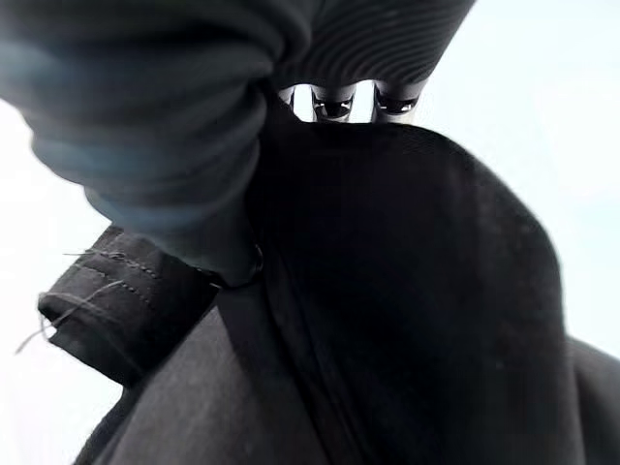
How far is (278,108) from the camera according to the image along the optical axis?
0.097 m

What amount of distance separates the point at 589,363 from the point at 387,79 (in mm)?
117

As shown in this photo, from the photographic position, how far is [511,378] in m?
0.080

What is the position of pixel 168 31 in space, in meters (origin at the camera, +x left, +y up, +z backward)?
(0.016, 0.027, -0.039)

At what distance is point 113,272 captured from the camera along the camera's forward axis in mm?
93

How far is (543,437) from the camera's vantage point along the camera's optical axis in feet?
0.252

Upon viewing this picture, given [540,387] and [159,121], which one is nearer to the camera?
[159,121]

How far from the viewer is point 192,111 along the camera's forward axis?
50 mm

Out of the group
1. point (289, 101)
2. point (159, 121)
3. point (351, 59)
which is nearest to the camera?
point (159, 121)

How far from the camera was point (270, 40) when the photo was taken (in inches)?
1.92

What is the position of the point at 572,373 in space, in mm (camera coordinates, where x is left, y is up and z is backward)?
(-79, -36, -86)

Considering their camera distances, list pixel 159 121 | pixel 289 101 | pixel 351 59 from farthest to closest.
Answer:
pixel 289 101
pixel 351 59
pixel 159 121

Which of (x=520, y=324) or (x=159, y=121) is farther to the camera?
(x=520, y=324)

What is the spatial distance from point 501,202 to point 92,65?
0.109 m

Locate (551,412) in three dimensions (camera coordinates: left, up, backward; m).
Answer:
(-0.067, -0.043, -0.079)

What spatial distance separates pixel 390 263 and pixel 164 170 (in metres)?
0.062

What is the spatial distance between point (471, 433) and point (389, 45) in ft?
0.306

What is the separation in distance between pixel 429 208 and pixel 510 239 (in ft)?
0.083

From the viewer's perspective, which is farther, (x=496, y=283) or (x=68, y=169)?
(x=496, y=283)

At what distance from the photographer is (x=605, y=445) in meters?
0.090

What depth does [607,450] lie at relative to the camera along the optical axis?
8.9 centimetres

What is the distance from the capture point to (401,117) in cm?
11.1

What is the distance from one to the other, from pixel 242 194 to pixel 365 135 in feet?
0.169
